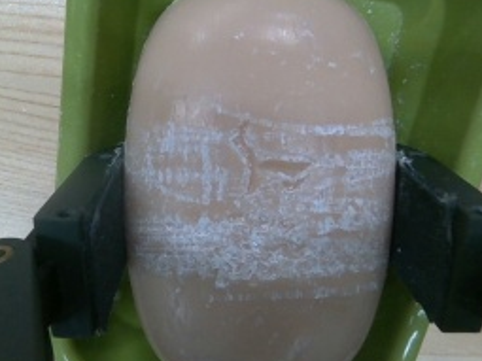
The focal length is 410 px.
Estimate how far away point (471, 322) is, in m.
0.073
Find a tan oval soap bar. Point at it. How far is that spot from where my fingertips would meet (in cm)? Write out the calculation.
Where the fingertips would meet: at (262, 184), depth ≈ 11.2 cm
Tan oval soap bar: at (259, 148), depth ≈ 7.0 cm
Ahead = object depth - fingertip depth = 7.0 - 11.2 = -4.2 cm
Right of the fingertips ≈ -0.4 cm
Down from the fingertips ≈ -0.9 cm
Straight-line distance = √(ahead² + right² + down²) = √((-4.2)² + (-0.4)² + (-0.9)²) = 4.3 cm
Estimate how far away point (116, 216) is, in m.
0.078
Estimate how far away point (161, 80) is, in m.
0.072
